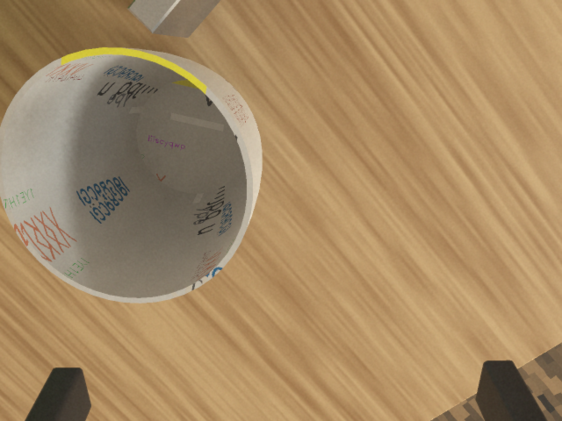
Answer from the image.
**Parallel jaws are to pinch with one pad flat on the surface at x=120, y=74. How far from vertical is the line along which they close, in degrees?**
82°.

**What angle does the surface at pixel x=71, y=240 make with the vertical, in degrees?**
2°.

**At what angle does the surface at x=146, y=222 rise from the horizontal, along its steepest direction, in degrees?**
81°.

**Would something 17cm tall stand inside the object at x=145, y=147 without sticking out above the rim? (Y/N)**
N.

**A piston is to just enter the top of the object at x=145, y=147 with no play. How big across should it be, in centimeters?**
8cm.

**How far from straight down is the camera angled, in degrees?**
18°.

